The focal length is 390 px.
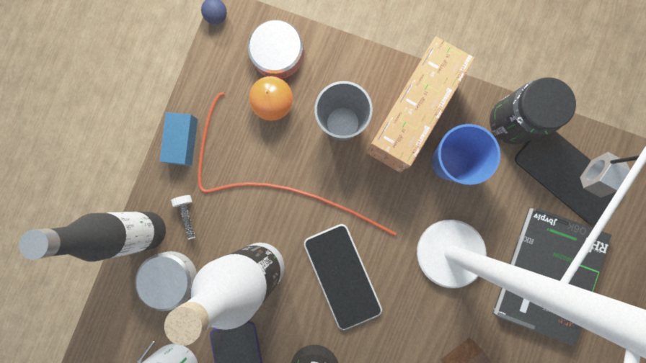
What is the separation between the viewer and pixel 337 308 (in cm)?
58.9

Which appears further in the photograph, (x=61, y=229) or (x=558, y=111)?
(x=558, y=111)

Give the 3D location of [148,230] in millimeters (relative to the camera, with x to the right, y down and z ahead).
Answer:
(-252, 71, 559)

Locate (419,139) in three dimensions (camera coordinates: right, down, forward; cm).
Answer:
(12.9, -5.6, 51.7)

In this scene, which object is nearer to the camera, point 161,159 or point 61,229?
point 61,229

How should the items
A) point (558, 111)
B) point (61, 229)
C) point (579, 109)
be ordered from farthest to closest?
1. point (579, 109)
2. point (558, 111)
3. point (61, 229)

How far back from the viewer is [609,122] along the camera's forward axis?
1504 mm

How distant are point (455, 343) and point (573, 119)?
1.280 ft

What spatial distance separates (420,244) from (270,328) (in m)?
0.264

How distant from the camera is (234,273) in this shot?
1.320 ft

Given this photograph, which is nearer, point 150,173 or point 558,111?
point 558,111

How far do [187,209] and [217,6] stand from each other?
1.041ft

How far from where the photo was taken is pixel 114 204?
1.562m

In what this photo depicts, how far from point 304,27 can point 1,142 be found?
1.619m

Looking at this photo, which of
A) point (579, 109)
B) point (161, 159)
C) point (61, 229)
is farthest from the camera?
point (579, 109)

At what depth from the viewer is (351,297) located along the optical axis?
59.0 cm

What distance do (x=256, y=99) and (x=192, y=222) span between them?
220 mm

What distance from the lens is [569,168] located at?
1.932 ft

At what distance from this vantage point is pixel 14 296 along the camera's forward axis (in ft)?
5.100

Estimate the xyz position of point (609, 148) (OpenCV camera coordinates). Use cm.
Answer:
(44.0, -5.0, 59.7)

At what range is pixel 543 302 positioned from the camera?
300mm

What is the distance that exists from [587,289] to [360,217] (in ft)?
1.136

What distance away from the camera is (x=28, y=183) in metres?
1.583
